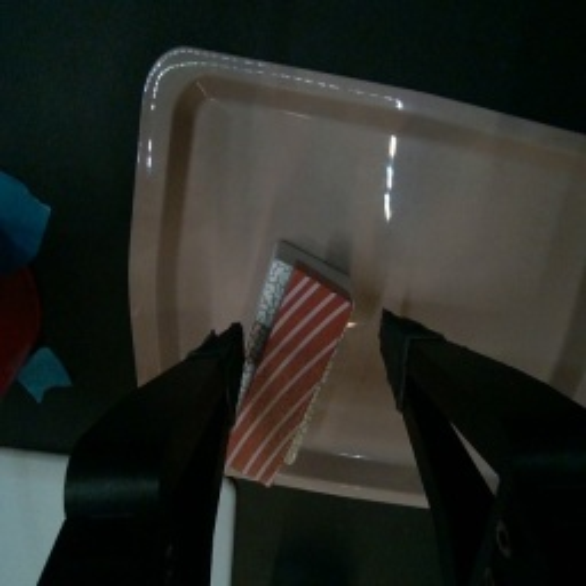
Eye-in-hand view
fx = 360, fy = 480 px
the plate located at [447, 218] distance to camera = 154 millimetres
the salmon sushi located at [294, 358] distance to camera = 146 millimetres
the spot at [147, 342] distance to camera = 162 millimetres
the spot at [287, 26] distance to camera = 136 millimetres
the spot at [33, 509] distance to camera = 201 millimetres
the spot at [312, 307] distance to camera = 141 millimetres
